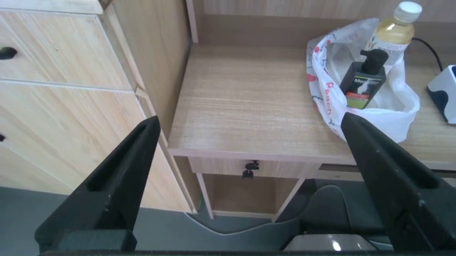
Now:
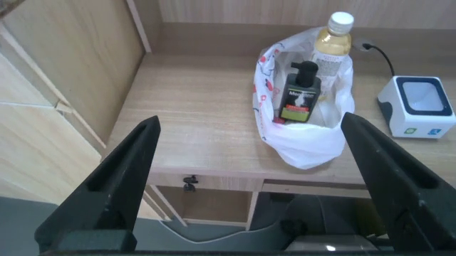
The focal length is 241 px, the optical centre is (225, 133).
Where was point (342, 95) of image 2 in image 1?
[399, 83]
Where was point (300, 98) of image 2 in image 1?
[364, 85]
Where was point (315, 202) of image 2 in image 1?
[339, 194]
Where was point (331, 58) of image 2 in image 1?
[394, 47]
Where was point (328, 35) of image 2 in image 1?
[392, 25]
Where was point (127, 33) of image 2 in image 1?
[182, 23]
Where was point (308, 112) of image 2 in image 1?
[368, 100]
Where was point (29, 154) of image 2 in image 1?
[83, 142]
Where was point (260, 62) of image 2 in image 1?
[314, 52]
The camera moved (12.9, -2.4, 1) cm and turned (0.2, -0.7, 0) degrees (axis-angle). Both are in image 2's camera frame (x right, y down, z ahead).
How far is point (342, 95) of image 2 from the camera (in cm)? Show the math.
Same point in image 1: (399, 83)
Lens distortion: small
With the camera's turn undone = (399, 83) rotated by (-0.2, 0.7, 0) degrees = (403, 83)
Parallax in x = 403 - 342 = 61 px
Pixels from centre = 403 - 225 = 178 px
Depth = (focal length * move right - pixels from centre * move ahead) / parallax = (241 * 12.9 - 178 * 1) / 61 = (3108.9 - 178) / 61 = 2930.9 / 61 = 48.0 cm
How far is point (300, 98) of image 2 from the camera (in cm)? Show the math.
Same point in image 1: (364, 85)
Lens distortion: small
With the camera's turn undone = (364, 85) rotated by (-0.2, 0.7, 0) degrees = (368, 86)
Parallax in x = 368 - 300 = 68 px
Pixels from centre = 368 - 225 = 143 px
Depth = (focal length * move right - pixels from centre * move ahead) / parallax = (241 * 12.9 - 143 * 1) / 68 = (3108.9 - 143) / 68 = 2965.9 / 68 = 43.6 cm
